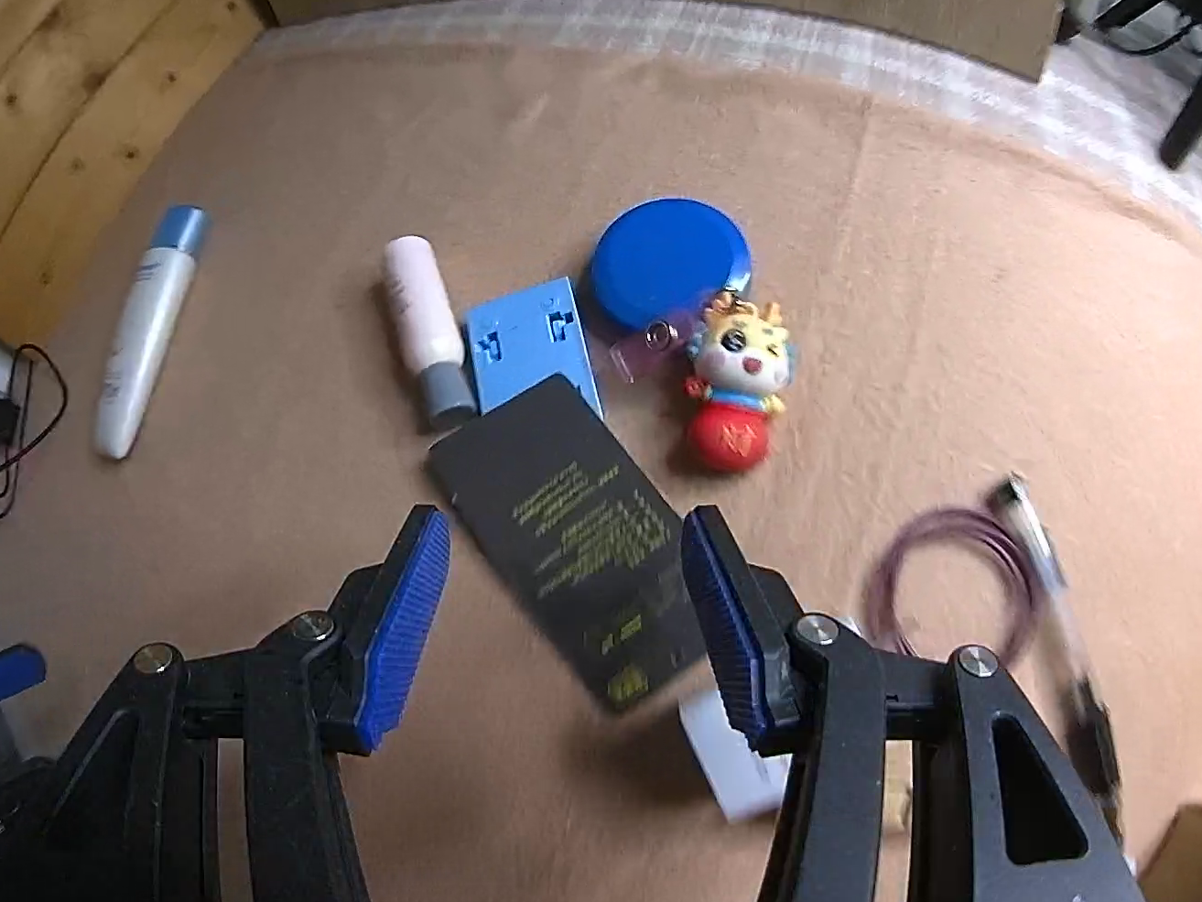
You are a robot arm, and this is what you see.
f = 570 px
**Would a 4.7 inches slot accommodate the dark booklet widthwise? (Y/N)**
Y.

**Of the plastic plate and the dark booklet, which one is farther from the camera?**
The plastic plate.

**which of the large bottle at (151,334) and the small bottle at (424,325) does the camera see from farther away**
The large bottle.

